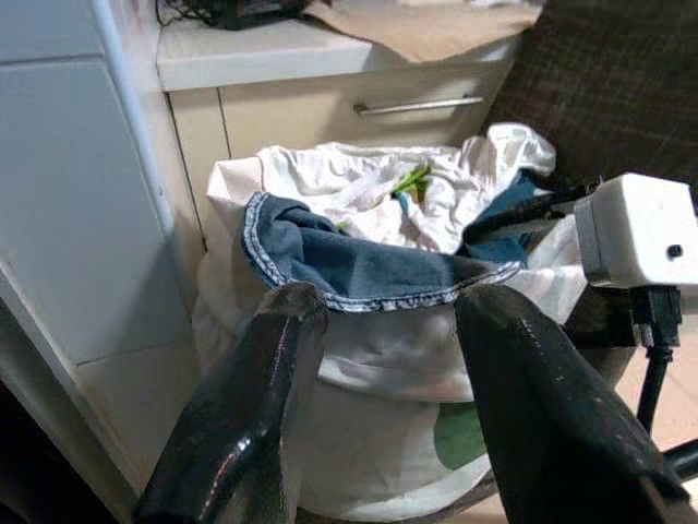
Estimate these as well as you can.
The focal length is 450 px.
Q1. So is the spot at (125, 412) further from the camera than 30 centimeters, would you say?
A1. Yes

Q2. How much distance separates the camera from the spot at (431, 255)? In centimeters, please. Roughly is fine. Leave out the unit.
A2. 31

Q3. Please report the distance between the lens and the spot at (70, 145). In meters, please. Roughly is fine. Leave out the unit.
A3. 0.33

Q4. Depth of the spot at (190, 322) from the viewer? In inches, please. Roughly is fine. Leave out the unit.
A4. 19

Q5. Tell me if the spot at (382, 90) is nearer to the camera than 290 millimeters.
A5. No

